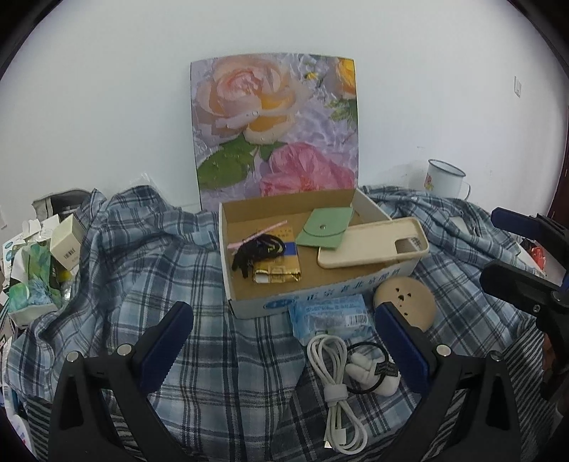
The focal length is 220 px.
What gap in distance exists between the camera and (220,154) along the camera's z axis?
0.337 meters

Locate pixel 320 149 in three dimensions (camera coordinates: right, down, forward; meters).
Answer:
(0.063, -0.160, 0.358)

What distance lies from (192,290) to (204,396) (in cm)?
13.4

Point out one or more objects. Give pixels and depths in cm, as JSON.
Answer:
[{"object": "blue packet", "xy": [328, 314], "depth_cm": 19.1}, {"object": "phone case", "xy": [373, 246], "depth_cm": 27.0}]

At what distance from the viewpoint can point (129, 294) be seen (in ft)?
0.658

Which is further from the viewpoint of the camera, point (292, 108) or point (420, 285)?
point (292, 108)

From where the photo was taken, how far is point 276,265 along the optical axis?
0.255 metres

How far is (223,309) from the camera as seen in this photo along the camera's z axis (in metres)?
0.231

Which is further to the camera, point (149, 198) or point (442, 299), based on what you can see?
point (149, 198)

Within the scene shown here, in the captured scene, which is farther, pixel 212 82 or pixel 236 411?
pixel 212 82

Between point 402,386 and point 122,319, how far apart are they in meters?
0.299

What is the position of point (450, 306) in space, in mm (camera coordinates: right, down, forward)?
(214, 86, 214)

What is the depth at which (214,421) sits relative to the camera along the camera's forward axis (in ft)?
0.421

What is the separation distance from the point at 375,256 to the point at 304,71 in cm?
32.5

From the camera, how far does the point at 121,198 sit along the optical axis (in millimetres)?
280

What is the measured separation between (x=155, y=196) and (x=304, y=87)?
32.4cm

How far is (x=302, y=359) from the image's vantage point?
178mm

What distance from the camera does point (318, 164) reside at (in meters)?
0.369
